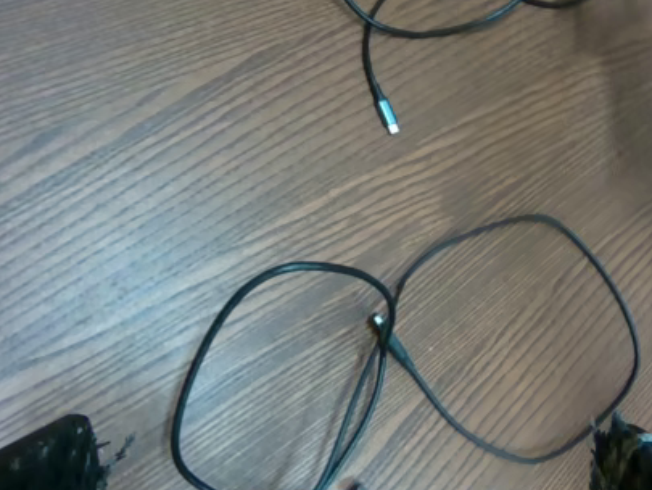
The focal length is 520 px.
Question: So how far away from us is the surface at (100, 187) in this picture?
Answer: Around 343 mm

Question: If I'm looking through this camera, how far away is the surface at (145, 192)?
Answer: Around 352 mm

Question: How far is the surface at (160, 73) from me, looking through this camera?
Answer: Around 375 mm

Question: Does the surface at (395, 316) fall at a range of less than 640 mm from the camera? (yes/no)
Answer: Yes

Question: What's the front-to-back distance from the surface at (148, 139) to the surface at (517, 10), relative to the camera?
Answer: Around 157 mm

Question: If I'm looking through this camera, how far away is the surface at (182, 202)?
Answer: Around 358 mm

Question: Quick check: how far is the surface at (148, 139) from the surface at (182, 202)?
Answer: Around 48 mm

